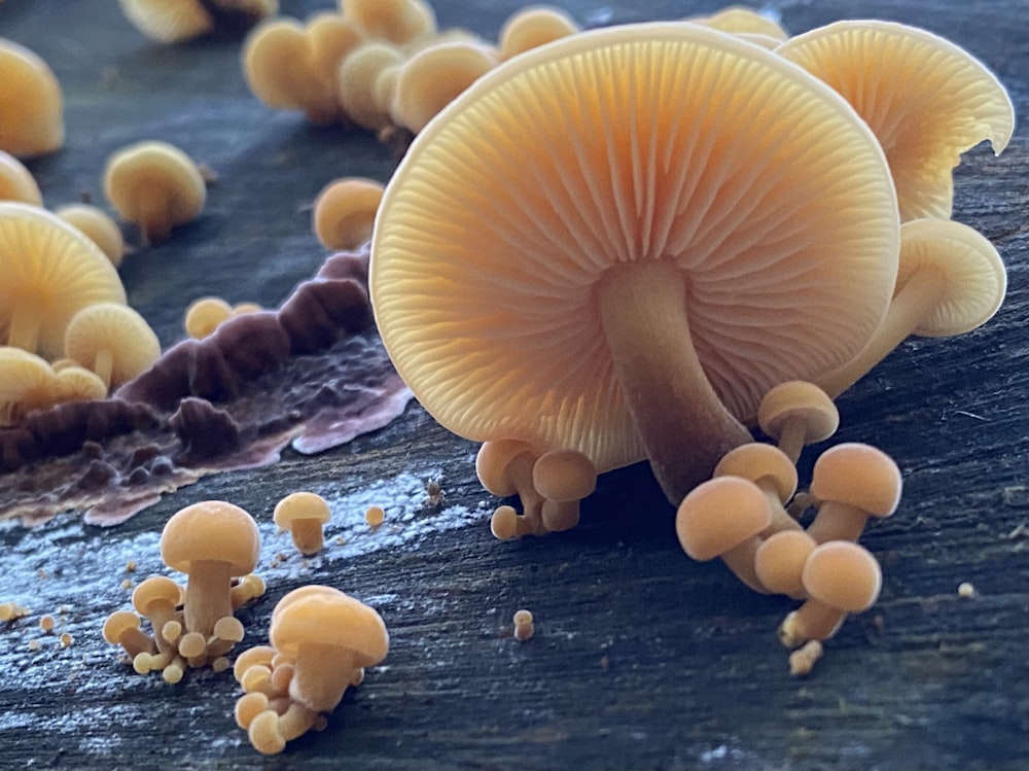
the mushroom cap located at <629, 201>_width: 3.9 cm
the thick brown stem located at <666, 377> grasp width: 0.6 cm
